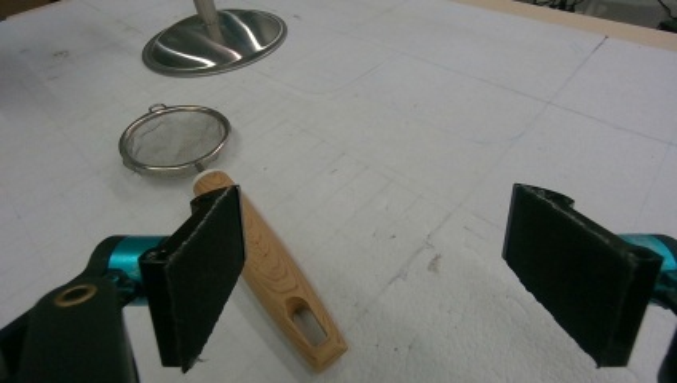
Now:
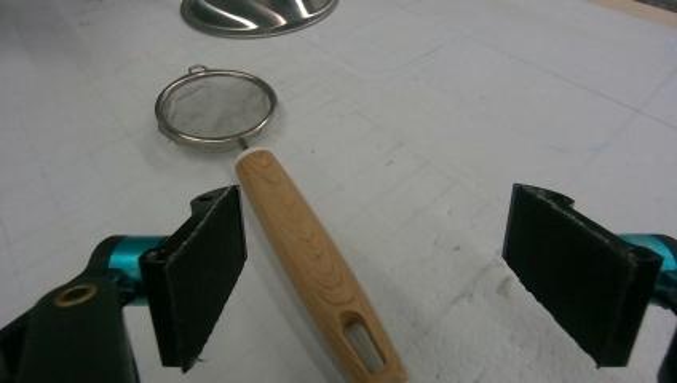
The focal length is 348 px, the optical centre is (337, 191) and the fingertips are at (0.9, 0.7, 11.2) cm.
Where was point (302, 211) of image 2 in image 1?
[252, 219]
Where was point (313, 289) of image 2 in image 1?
[262, 283]
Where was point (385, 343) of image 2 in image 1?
[326, 320]
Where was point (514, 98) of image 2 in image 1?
[443, 102]
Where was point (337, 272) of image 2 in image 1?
[283, 265]
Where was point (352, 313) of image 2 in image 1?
[296, 299]
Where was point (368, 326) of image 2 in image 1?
[310, 307]
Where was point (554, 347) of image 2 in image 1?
[477, 308]
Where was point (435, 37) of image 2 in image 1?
[374, 57]
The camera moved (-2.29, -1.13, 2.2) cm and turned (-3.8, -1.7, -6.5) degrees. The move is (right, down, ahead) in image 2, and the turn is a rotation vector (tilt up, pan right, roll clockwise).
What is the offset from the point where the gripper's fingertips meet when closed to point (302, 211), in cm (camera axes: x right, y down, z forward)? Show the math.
In image 1: (252, 219)
Lens distortion: small
Corrected for the turn = (252, 219) rotated by (3.8, 1.7, 6.5) degrees = (262, 187)
Shift in x = 262 − 302 = -40 px
Pixels from centre = 262 − 337 = -75 px
Depth = (focal length × move right − pixels from centre × move ahead) ÷ shift = (348 × (-2.29) − (-75) × 2.2) ÷ (-40) = (-796.92 − (-165)) ÷ (-40) = -631.92 ÷ (-40) = 15.8 cm
Right of the camera = (x − centre x) × depth ÷ focal length = (302 − 337) × 15.8 ÷ 348 = -1.6 cm
Down from the camera = (y − centre y) × depth ÷ focal length = (211 − 191) × 15.8 ÷ 348 = 0.9 cm
From the fingertips = (right, down, depth) − fingertips = (-1.6, 0.9, 15.8) − (0.9, 0.7, 11.2) = (-2.5, 0.2, 4.6) cm
Between the fingers? no
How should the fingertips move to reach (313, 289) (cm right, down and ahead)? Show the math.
In image 1: (262, 283)
Lens distortion: small
Corrected for the turn = (262, 283) rotated by (3.8, 1.7, 6.5) degrees = (265, 250)
Shift in x = 265 − 313 = -48 px
Pixels from centre = 265 − 337 = -72 px
Depth = (focal length × move right − pixels from centre × move ahead) ÷ shift = (348 × (-2.29) − (-72) × 2.2) ÷ (-48) = (-796.92 − (-158.4)) ÷ (-48) = -638.52 ÷ (-48) = 13.3 cm
Right of the camera = (x − centre x) × depth ÷ focal length = (313 − 337) × 13.3 ÷ 348 = -0.9 cm
Down from the camera = (y − centre y) × depth ÷ focal length = (289 − 191) × 13.3 ÷ 348 = 3.7 cm
From the fingertips = (right, down, depth) − fingertips = (-0.9, 3.7, 13.3) − (0.9, 0.7, 11.2) = (-1.8, 3.0, 2.1) cm
Between the fingers? no
